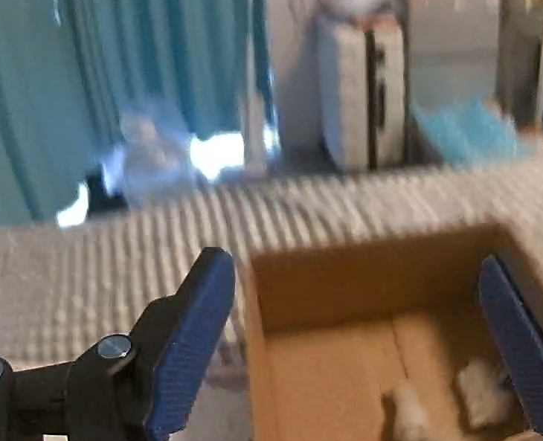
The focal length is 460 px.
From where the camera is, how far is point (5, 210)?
136.1 centimetres

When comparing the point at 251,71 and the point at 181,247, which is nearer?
the point at 181,247

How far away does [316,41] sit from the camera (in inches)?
73.88

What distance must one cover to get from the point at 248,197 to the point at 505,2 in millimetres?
1820

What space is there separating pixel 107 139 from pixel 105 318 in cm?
185.1

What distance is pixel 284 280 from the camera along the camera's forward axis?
1.272ft

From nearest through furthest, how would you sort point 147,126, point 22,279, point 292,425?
point 292,425 < point 22,279 < point 147,126

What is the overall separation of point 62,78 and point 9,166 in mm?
575

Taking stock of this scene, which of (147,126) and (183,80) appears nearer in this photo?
(147,126)

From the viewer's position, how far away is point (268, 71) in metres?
2.050

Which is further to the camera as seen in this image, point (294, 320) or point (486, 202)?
point (486, 202)

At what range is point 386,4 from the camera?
1573mm

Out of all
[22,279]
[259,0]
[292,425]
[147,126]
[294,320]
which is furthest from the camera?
[259,0]

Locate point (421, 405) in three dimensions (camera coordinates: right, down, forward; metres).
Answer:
(0.109, 0.149, 0.325)

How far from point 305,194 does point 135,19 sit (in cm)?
170.4

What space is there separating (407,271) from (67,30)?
6.505 feet

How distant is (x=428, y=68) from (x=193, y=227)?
140.5 cm

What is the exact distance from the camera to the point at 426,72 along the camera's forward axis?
5.410 ft

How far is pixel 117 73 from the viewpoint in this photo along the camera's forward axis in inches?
79.53

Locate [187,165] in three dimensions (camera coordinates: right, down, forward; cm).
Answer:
(-30.0, -18.8, 161.4)

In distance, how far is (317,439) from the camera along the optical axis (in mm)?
326

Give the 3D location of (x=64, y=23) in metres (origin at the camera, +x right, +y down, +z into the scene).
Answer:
(-0.970, -0.822, 1.781)

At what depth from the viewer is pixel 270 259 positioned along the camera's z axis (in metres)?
0.374
